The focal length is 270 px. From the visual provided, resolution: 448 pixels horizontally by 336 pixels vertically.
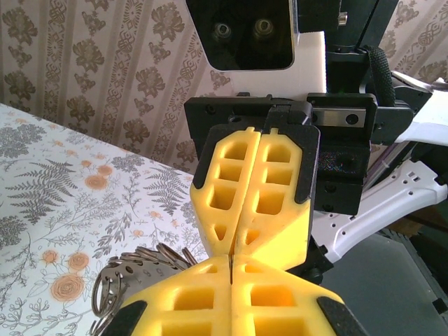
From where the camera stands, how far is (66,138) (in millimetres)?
597

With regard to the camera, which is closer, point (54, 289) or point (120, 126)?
point (54, 289)

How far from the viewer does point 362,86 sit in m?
0.21

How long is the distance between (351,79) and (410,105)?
0.238ft

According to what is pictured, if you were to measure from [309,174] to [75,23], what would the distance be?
0.64 meters

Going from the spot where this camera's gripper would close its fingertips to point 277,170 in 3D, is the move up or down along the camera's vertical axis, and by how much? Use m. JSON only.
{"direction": "up", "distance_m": 0.034}

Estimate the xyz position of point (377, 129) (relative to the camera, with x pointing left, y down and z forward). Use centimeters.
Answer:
(-12.7, -3.3, 22.8)

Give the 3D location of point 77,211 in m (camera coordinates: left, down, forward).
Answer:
(0.257, 0.075, 0.469)

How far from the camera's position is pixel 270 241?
0.10 m

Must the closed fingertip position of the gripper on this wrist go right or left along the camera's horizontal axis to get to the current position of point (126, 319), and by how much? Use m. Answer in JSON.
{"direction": "left", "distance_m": 0.023}

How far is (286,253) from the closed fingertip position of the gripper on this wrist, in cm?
2.4

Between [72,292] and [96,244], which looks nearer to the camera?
[72,292]

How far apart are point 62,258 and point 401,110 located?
18.10 inches

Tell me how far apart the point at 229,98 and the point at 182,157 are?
588 mm

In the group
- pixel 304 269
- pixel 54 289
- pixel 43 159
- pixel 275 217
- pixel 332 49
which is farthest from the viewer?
pixel 43 159

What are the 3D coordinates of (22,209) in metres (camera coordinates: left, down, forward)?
(0.325, 0.066, 0.429)

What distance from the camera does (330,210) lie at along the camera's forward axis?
164mm

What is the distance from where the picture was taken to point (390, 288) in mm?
662

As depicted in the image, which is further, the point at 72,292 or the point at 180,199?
the point at 180,199

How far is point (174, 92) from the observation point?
2.071 feet

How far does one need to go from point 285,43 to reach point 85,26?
1.966ft

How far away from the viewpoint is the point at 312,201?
11.1cm

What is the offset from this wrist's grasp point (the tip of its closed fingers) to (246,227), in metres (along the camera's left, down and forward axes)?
(-0.006, -0.012, 0.008)

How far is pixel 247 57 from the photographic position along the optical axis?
0.12 m

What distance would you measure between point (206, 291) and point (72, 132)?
2.166 ft

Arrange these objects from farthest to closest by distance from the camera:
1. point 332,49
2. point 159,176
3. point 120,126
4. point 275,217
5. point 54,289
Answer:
point 120,126 → point 159,176 → point 54,289 → point 332,49 → point 275,217

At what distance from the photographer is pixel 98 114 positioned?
0.67 m
